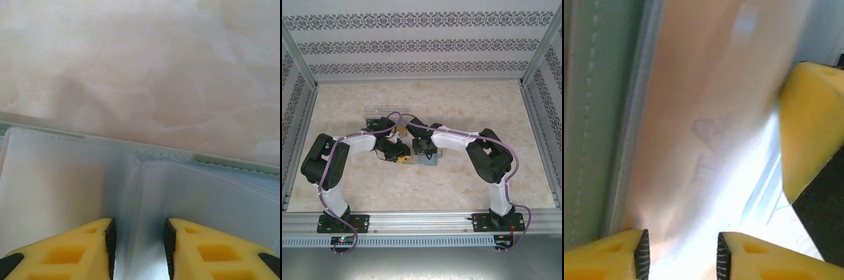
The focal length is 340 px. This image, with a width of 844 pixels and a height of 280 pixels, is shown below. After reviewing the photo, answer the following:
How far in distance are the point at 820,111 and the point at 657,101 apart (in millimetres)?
42

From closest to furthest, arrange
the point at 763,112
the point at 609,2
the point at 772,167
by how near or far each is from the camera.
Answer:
the point at 609,2 → the point at 763,112 → the point at 772,167

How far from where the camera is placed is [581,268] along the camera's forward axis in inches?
2.80

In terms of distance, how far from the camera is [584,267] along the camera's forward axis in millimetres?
71

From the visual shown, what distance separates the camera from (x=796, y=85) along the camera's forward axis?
0.346ft

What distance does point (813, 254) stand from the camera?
0.271 meters

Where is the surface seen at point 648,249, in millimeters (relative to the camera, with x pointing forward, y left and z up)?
(91, 15, -29)

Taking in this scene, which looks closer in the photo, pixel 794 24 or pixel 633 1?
pixel 633 1

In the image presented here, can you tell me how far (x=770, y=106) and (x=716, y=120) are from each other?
0.083 ft

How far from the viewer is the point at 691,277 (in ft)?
0.484

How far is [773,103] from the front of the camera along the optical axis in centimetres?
11.2

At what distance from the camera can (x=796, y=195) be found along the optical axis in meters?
0.095

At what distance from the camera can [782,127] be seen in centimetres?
11.1

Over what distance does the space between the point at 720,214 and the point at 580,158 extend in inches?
2.59

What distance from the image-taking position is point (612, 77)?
69 mm

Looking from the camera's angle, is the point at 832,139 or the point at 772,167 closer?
the point at 832,139

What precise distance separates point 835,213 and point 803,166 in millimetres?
14

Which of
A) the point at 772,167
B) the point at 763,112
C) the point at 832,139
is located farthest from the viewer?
the point at 772,167

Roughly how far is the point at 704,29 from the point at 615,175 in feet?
0.131

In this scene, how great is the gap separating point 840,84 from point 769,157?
0.154 feet

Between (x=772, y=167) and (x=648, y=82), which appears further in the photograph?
(x=772, y=167)

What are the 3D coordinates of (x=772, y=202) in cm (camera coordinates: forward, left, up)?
(15.7, -3.1, -2.8)

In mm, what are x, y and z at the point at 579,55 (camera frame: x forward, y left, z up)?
(65, 25, 17)
